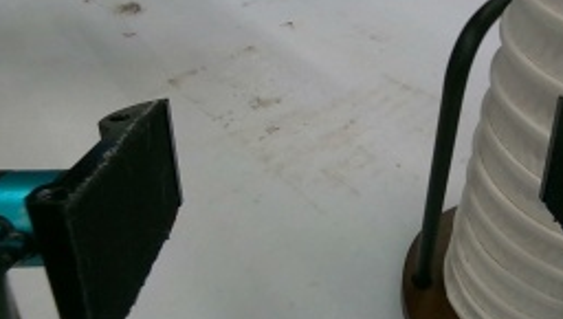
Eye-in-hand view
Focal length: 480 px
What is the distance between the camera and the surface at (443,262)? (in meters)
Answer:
0.206
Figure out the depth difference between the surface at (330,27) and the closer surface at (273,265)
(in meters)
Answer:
0.174
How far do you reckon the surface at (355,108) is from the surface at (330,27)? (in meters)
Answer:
0.118
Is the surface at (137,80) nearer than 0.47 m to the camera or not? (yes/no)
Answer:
yes
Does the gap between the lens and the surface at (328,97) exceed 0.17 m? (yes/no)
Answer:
yes
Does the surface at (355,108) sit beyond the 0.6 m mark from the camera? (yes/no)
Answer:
no
